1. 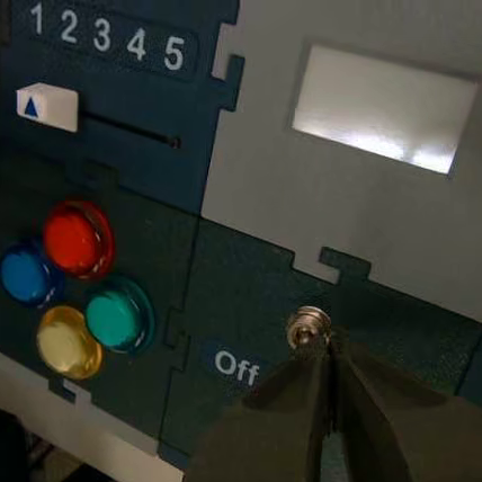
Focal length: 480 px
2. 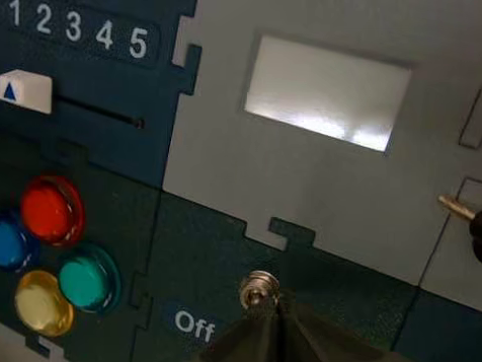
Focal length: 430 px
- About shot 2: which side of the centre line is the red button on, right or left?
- Left.
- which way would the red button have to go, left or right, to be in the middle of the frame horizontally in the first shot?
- Right.
